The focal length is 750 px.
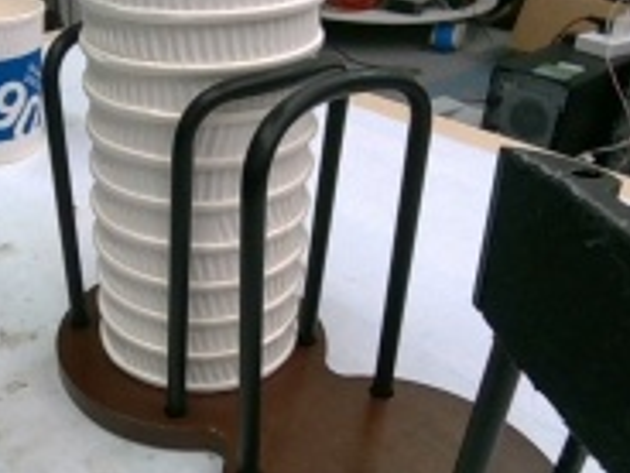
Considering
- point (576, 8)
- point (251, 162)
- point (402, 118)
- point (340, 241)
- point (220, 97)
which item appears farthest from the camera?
point (576, 8)

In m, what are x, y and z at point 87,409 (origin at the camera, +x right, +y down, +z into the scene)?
(-0.082, 0.063, 0.260)

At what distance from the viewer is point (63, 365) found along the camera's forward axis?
0.271 m

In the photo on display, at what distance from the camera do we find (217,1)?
201mm

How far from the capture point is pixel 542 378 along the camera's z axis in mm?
106

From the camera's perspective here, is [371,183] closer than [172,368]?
No

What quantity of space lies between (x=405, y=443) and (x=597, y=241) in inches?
6.95

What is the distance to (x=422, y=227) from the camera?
410 millimetres

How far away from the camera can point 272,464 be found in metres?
0.240

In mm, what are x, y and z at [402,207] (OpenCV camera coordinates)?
(25, -9, 238)

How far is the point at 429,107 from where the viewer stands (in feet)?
0.727

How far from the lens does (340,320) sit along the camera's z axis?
0.332 m

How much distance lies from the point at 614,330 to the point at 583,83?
164.5cm

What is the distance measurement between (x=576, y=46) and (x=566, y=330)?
71.09 inches

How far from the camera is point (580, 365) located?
9.7 centimetres

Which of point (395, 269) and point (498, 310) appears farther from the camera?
point (395, 269)

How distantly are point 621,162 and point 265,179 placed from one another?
5.599 ft

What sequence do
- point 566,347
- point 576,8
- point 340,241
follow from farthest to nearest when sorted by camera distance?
point 576,8 → point 340,241 → point 566,347

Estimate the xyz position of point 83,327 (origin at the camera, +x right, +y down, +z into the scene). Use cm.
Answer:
(-9.3, 3.7, 28.9)

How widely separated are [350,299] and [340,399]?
0.081 metres

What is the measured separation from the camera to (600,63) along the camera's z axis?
1.705 meters

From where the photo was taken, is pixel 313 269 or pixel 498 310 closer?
pixel 498 310

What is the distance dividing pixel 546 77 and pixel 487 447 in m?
1.554
